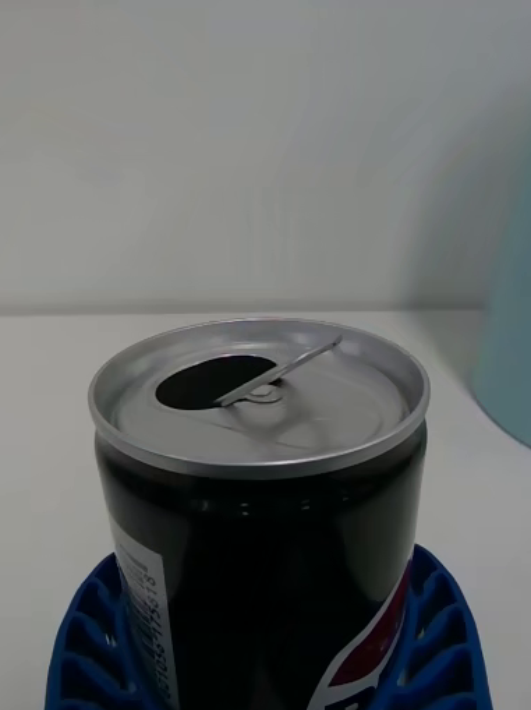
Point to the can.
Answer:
(261, 519)

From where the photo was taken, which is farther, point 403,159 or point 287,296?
point 287,296

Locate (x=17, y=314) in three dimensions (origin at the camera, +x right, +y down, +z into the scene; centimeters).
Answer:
(-18.7, -3.0, 41.5)

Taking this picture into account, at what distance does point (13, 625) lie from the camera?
7.88 inches

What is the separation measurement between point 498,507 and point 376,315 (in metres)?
0.20

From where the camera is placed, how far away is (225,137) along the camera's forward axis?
360 millimetres

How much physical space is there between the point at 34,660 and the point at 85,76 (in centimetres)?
31.5

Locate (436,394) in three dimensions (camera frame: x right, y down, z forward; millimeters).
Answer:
(107, 24, 338)

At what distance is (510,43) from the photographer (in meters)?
0.34

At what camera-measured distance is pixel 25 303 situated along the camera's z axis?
411mm

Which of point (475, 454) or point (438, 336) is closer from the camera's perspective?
point (475, 454)

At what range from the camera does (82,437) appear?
29.6cm

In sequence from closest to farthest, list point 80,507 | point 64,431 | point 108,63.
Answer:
point 80,507 < point 64,431 < point 108,63

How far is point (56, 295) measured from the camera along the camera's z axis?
1.341 ft

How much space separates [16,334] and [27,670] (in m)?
0.26

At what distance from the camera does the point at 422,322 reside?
417 millimetres

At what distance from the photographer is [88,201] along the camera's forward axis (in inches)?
14.79

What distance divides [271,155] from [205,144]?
44 millimetres
